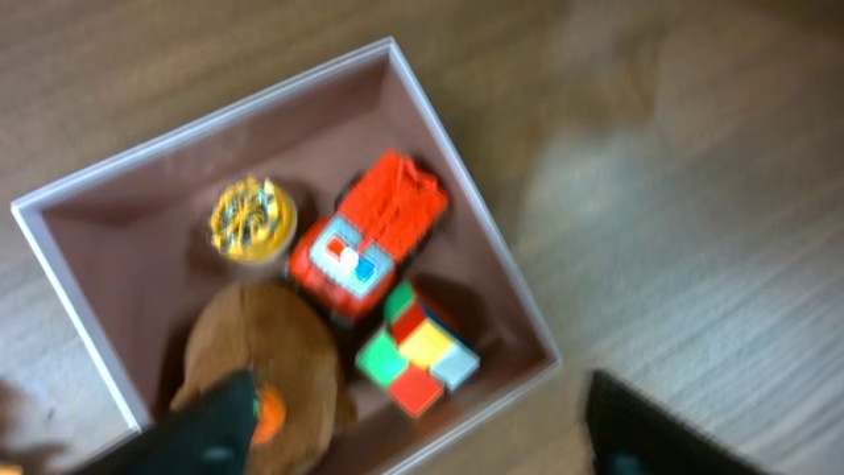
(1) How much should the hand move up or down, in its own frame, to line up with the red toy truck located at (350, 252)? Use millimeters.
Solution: down: 36 mm
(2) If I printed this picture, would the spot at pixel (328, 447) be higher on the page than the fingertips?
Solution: no
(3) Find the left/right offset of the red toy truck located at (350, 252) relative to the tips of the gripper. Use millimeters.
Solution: left: 39 mm
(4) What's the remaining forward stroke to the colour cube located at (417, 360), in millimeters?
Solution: 115 mm
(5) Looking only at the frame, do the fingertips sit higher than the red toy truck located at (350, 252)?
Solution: no
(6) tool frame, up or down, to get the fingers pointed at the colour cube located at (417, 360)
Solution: down
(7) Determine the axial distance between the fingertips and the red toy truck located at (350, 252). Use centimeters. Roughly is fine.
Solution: 13 cm
